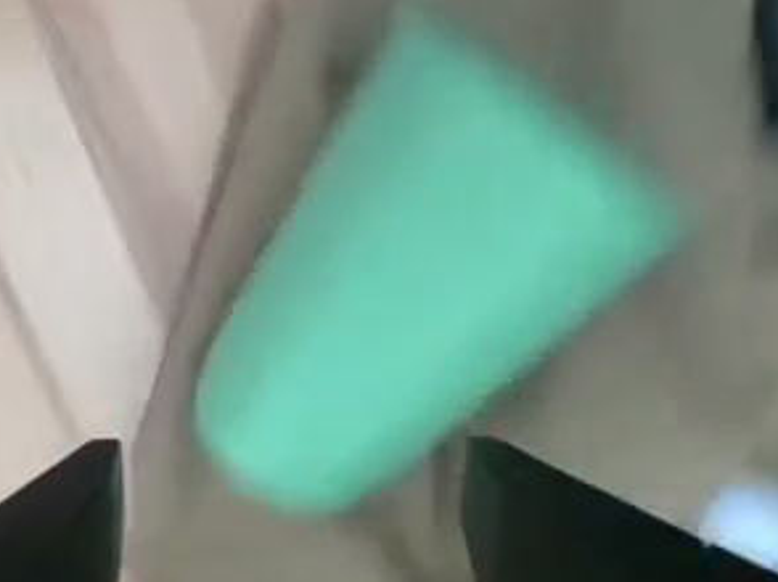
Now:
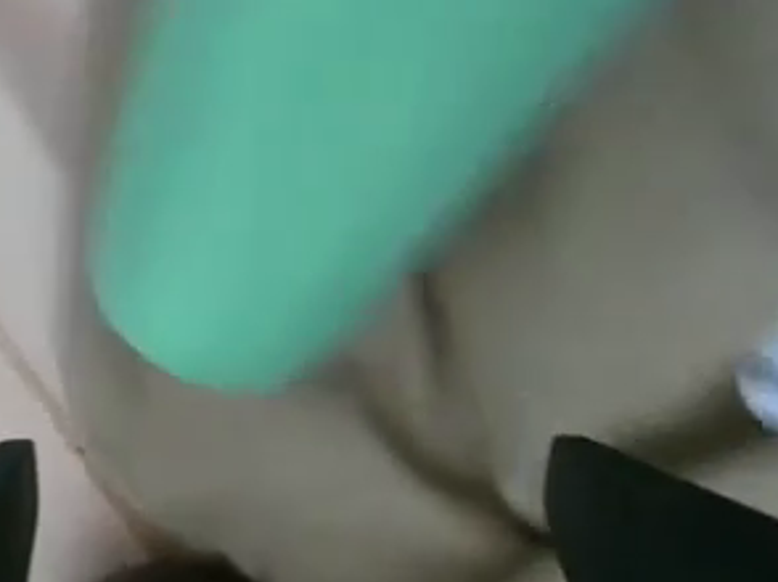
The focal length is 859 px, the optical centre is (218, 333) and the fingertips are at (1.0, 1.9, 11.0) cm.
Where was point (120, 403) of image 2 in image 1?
[176, 510]
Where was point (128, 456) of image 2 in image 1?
[172, 556]
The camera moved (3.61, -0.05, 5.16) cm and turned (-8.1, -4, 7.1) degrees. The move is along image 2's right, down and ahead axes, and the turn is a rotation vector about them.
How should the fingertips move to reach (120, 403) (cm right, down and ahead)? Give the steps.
Match in image 1: (176, 510)
Lens distortion: small
Without the rotation = (176, 510) rotated by (8.1, 4, -7.1) degrees = (251, 386)
Shift in x = 251 - 120 = 131 px
Pixels from centre = 251 - 218 = 33 px
Depth = (focal length * move right - pixels from centre * move ahead) / shift = (859 * 3.61 - 33 * 5.16) / 131 = (3100.99 - 170.28) / 131 = 2930.71 / 131 = 22.4 cm
Right of the camera = (x - centre x) * depth / focal length = (120 - 218) * 22.4 / 859 = -2.6 cm
Down from the camera = (y - centre y) * depth / focal length = (403 - 333) * 22.4 / 859 = 1.8 cm
From the fingertips = (right, down, depth) - fingertips = (-2.6, 1.8, 22.4) - (1.0, 1.9, 11.0) = (-3.6, -0.1, 11.4) cm
Is that point where the fingertips would close? no
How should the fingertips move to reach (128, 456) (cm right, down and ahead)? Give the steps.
Match in image 1: (172, 556)
Lens distortion: small
Without the rotation = (172, 556) rotated by (8.1, 4, -7.1) degrees = (252, 431)
Shift in x = 252 - 128 = 124 px
Pixels from centre = 252 - 218 = 34 px
Depth = (focal length * move right - pixels from centre * move ahead) / shift = (859 * 3.61 - 34 * 5.16) / 124 = (3100.99 - 175.44) / 124 = 2925.55 / 124 = 23.6 cm
Right of the camera = (x - centre x) * depth / focal length = (128 - 218) * 23.6 / 859 = -2.5 cm
Down from the camera = (y - centre y) * depth / focal length = (456 - 333) * 23.6 / 859 = 3.4 cm
From the fingertips = (right, down, depth) - fingertips = (-2.5, 3.4, 23.6) - (1.0, 1.9, 11.0) = (-3.5, 1.5, 12.6) cm
Is that point where the fingertips would close? no
